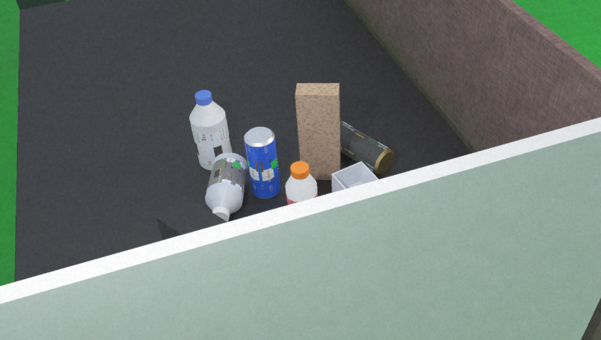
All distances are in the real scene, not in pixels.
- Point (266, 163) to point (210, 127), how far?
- approx. 13.6cm
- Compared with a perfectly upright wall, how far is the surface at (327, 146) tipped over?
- approx. 0°
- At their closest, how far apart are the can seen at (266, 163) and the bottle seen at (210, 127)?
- approx. 8.0cm
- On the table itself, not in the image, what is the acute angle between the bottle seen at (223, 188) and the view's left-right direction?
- approx. 87°
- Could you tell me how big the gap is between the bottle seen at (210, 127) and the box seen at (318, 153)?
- approx. 14.3cm
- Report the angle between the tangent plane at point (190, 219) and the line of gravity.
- approx. 90°
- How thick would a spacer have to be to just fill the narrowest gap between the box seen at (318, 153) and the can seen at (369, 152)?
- approx. 2.0cm
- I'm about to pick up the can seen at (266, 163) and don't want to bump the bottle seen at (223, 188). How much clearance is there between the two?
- approx. 0.8cm
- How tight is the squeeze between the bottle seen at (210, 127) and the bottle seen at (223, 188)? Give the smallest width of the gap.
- approx. 2.3cm
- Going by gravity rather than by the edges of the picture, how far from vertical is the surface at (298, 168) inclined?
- approx. 90°
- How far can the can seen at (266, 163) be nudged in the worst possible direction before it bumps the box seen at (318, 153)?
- approx. 4.4cm
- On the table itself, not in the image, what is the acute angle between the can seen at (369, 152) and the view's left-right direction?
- approx. 47°
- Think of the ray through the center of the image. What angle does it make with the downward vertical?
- approx. 47°
